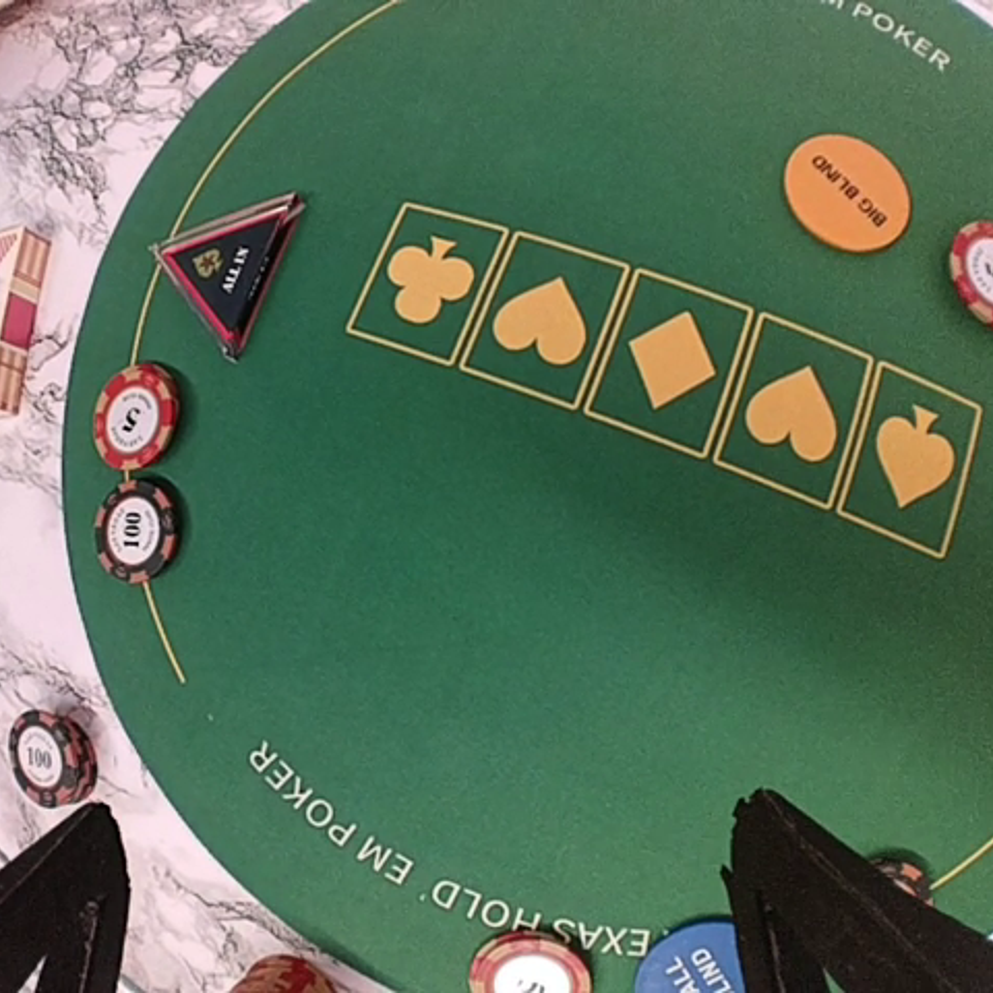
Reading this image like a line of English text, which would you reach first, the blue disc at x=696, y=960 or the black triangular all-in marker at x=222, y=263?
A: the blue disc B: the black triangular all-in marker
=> B
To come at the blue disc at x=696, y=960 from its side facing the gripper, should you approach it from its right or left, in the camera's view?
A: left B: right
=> A
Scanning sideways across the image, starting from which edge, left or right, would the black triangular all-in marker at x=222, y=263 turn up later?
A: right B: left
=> A
